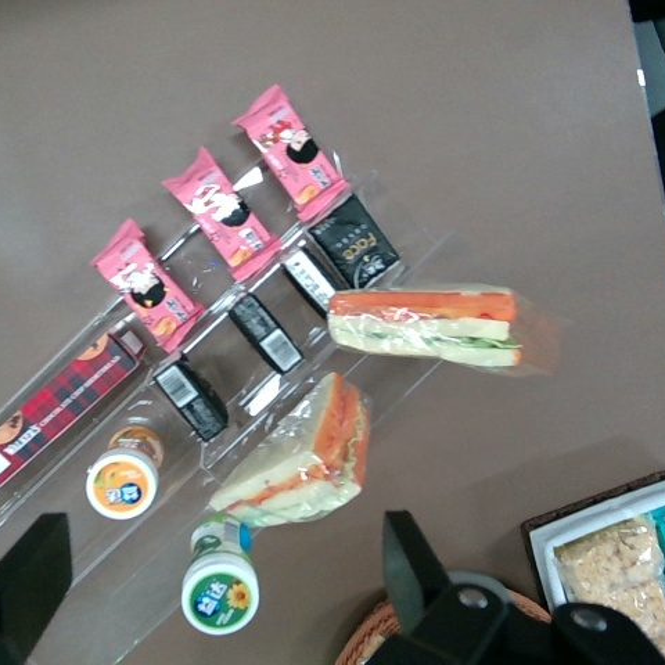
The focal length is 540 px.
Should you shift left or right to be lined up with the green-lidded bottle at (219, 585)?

left

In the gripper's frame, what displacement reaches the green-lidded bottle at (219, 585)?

0.9 inches to the left, 6.0 inches down, 8.0 inches forward

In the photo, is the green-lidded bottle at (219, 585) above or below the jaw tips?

below

